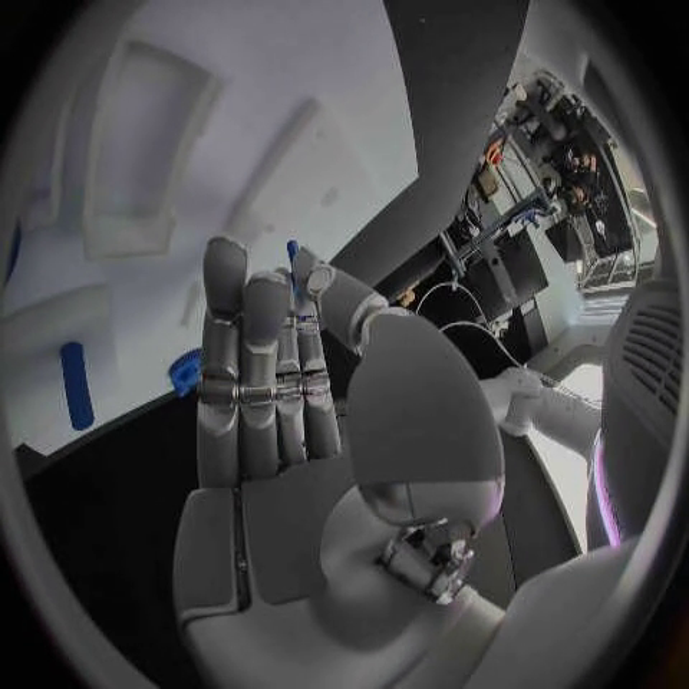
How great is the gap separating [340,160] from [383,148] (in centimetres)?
4.1

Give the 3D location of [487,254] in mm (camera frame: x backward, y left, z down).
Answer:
(-858, -839, -405)

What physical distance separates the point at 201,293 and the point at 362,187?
154 mm

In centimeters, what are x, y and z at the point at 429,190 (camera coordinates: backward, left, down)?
(-23.2, -13.4, -18.2)

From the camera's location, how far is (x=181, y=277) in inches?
4.07

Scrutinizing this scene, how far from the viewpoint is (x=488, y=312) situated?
0.97m

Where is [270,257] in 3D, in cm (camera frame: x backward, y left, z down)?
(-15.5, 5.9, -6.0)

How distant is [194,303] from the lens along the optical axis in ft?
0.44

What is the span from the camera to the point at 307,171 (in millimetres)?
100

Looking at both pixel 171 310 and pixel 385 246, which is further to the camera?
pixel 385 246

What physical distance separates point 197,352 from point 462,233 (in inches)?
81.11

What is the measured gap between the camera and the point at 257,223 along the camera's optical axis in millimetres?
111

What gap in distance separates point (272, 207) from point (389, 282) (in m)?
1.25

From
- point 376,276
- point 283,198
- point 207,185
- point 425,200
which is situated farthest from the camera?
point 376,276

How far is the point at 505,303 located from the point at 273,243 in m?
1.26

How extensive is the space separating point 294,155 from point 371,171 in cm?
7.7

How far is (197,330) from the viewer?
169 millimetres

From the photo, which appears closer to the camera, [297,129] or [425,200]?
[297,129]

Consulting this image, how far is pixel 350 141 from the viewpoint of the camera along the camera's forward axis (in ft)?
0.32

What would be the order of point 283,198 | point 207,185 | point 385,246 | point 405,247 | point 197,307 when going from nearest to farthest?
point 207,185 → point 283,198 → point 197,307 → point 385,246 → point 405,247

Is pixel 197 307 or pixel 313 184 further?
pixel 197 307

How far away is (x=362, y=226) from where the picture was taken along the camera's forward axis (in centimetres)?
21.8

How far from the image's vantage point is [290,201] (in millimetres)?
114
